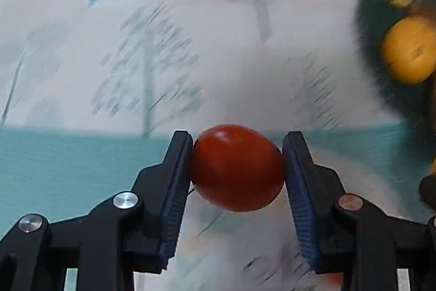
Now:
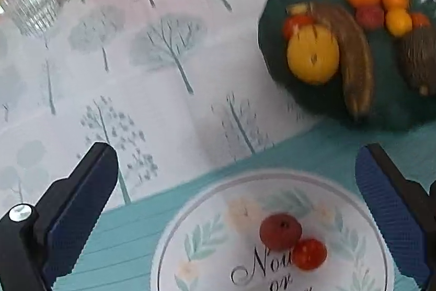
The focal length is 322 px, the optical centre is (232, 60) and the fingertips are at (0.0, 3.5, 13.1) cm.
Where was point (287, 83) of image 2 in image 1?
[378, 67]
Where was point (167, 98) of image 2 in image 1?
[236, 31]
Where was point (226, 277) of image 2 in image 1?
[238, 268]
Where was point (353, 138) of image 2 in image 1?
[423, 154]
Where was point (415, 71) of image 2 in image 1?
out of view
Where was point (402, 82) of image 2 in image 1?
out of view
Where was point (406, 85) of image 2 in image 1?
out of view
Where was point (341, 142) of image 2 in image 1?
[411, 152]
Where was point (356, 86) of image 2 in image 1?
out of view
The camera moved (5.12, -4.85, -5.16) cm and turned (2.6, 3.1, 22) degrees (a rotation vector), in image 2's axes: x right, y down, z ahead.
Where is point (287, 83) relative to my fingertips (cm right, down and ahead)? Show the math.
Same point in image 1: (378, 67)
Lens distortion: too large to triangulate
Depth by eye: about 30.0 cm
Right of the camera = (x - centre x) * depth / focal length = (287 - 232) * 30.0 / 322 = 5.1 cm
Down from the camera = (y - centre y) * depth / focal length = (83 - 60) * 30.0 / 322 = 2.1 cm
Offset = (right, down, depth) - fingertips = (5.1, 2.1, 30.0) - (0.0, 3.5, 13.1) = (5.1, -1.4, 16.9) cm
Between the fingers? no
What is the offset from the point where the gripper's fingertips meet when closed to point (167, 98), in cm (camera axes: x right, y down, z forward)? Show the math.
Same point in image 1: (236, 31)
Lens distortion: small
Without the rotation = (236, 31) rotated by (-2.6, -3.1, -22) degrees = (211, 49)
Disparity in y = 49 - 98 = -49 px
Pixels from centre = 49 - 60 = -11 px
Depth = (focal length * move down - pixels from centre * move ahead) / disparity = (322 * (-4.85) - (-11) * (-5.16)) / (-49) = (-1561.7 - 56.76) / (-49) = -1618.46 / (-49) = 33.0 cm
Right of the camera: about -6.9 cm
Down from the camera: about 4.0 cm
Offset = (right, down, depth) - fingertips = (-6.9, 4.0, 33.0) - (0.0, 3.5, 13.1) = (-6.9, 0.5, 19.9) cm
Between the fingers? no
